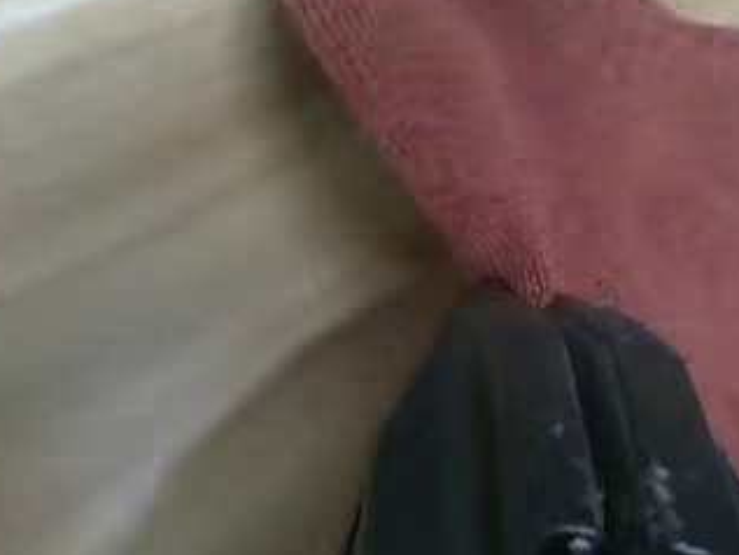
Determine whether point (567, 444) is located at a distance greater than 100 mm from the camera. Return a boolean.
False

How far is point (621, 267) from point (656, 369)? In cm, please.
They're about 4.4 cm apart.

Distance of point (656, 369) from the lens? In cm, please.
Maybe 7.4 cm.

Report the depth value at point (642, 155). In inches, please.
Maybe 5.0 in.

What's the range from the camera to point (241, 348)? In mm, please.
It's about 116 mm away.

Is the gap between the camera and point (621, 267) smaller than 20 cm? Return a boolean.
True

